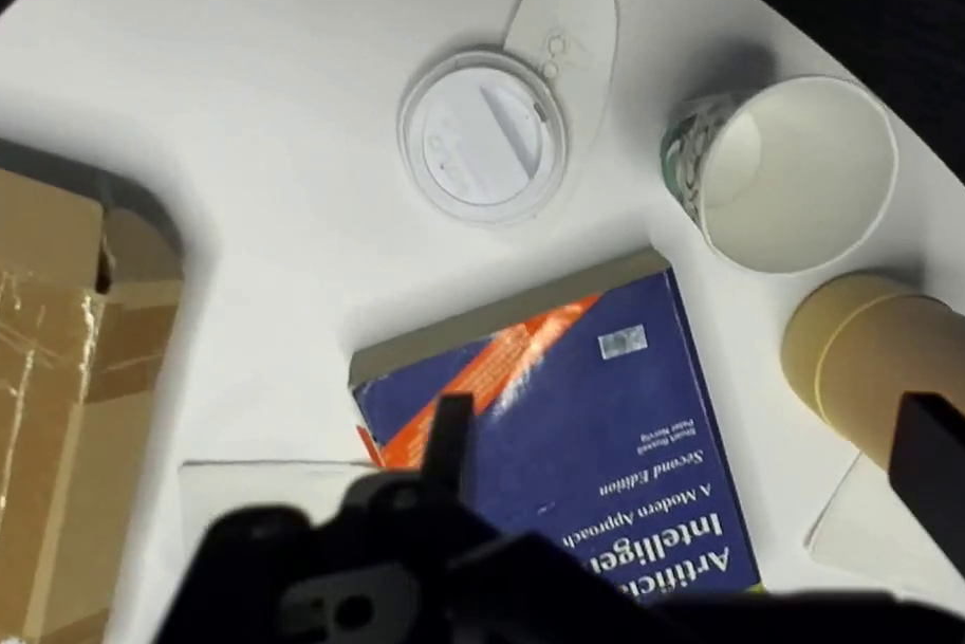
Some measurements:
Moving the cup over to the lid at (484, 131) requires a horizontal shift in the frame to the left.
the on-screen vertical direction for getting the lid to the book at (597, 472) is down
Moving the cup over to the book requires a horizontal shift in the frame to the left.
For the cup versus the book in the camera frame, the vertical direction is up.
